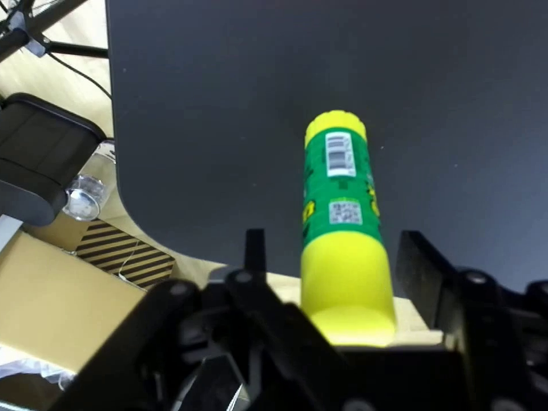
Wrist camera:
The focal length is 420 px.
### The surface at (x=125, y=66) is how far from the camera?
198mm

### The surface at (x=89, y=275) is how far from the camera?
1136mm

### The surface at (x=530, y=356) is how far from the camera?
117mm

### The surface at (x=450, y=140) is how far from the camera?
211mm

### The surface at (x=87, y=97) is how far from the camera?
1050mm

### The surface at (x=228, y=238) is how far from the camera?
267mm

